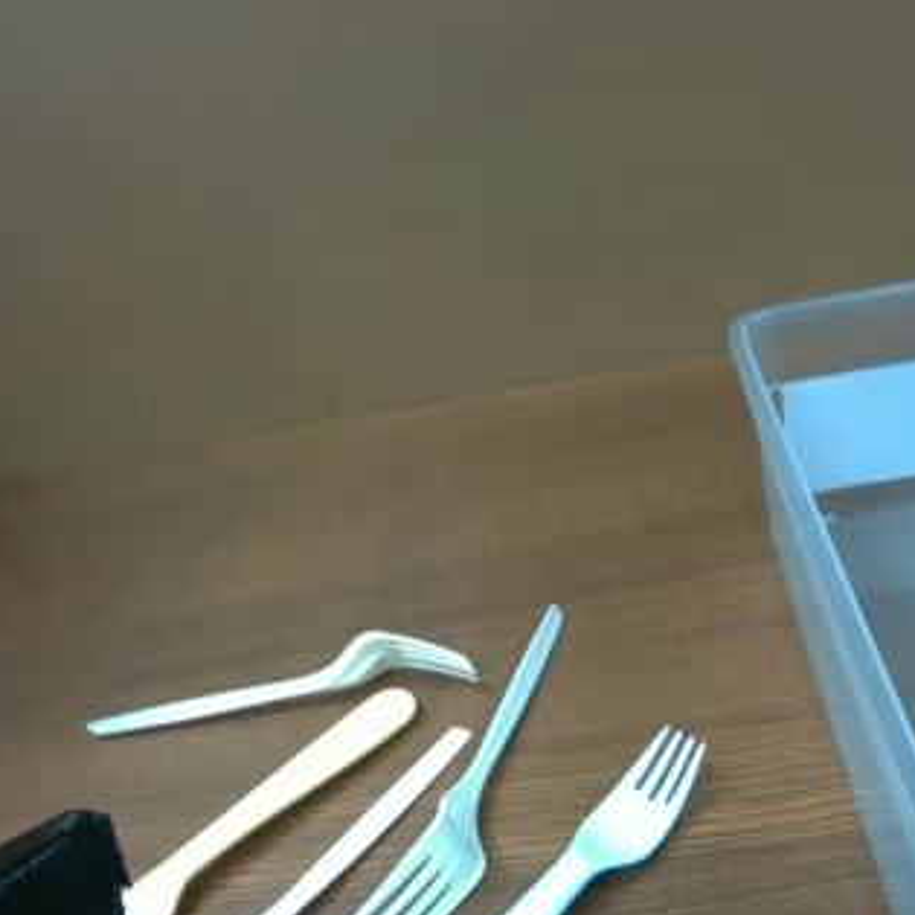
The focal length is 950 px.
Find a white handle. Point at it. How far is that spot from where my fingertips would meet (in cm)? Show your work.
Where the fingertips would meet: at (567, 860), depth ≈ 9.5 cm
White handle: at (373, 724), depth ≈ 36.5 cm
Forward = object depth - fingertip depth = 36.5 - 9.5 = 27.0 cm
Right of the fingertips ≈ -7.8 cm
Down from the fingertips ≈ 4.3 cm
Straight-line distance = √(forward² + right² + down²) = √(27.0² + (-7.8)² + 4.3²) = 28.4 cm
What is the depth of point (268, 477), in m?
0.574
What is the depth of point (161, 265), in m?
0.572
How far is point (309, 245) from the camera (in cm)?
56.7
